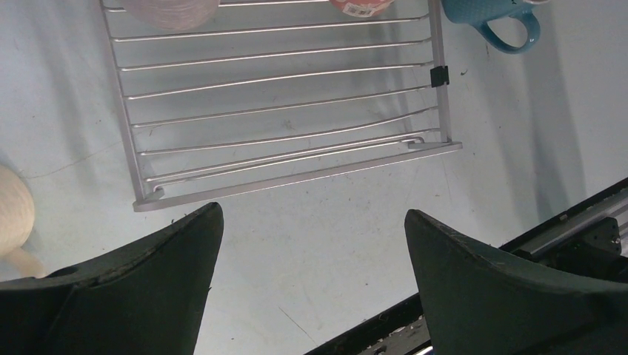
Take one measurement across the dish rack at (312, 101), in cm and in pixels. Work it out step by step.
Actual size ≈ 30.0 cm
Opposite edges: (116, 106), (444, 56)
Apparent size = sqrt((444 - 116)^2 + (106 - 56)^2) = 332 px
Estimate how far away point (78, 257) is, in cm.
30.9
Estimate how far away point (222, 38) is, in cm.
32.2
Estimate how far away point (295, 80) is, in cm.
34.8
